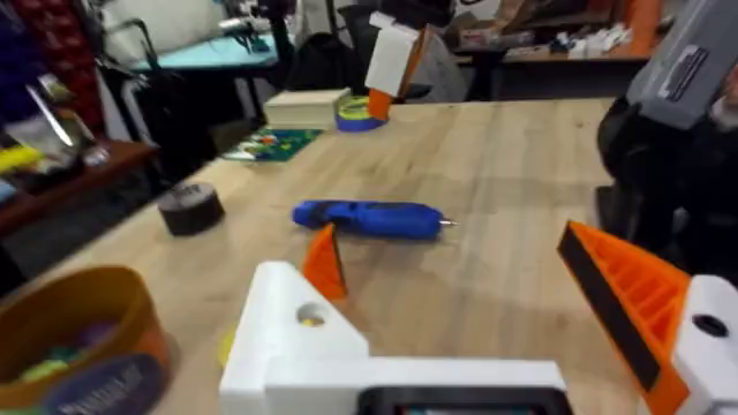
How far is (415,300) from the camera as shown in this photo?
1.452 feet

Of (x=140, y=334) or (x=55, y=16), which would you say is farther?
(x=55, y=16)

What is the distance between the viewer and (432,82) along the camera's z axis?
1610 mm

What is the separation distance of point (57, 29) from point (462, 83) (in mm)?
2191

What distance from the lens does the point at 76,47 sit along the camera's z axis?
2.364 meters

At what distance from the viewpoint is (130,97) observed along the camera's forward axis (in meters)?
2.573

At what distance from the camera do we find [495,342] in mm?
382

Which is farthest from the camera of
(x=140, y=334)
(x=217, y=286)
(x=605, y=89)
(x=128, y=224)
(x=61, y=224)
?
(x=61, y=224)

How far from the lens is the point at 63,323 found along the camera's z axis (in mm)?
403

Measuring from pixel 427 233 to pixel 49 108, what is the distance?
1464 mm

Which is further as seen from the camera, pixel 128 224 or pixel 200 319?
pixel 128 224

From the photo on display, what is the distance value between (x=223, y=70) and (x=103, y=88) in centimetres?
87.0

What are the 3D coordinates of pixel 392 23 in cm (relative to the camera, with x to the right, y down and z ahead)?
(2.5, -17.6, 39.4)

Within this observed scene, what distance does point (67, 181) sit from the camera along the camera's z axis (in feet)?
3.916

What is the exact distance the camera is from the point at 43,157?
1.373 metres

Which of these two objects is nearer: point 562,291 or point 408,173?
point 562,291

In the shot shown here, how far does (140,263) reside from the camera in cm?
57.8

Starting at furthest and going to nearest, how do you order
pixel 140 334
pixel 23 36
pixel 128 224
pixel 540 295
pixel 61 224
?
pixel 61 224
pixel 23 36
pixel 128 224
pixel 540 295
pixel 140 334

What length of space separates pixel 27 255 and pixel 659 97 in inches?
122.61

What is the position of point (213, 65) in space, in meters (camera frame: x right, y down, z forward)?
(-0.821, -0.792, 2.270)

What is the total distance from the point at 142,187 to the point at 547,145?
123.28 inches

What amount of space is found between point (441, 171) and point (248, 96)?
8.114 ft

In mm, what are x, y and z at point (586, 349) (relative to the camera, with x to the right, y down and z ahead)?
(191, 120, 364)
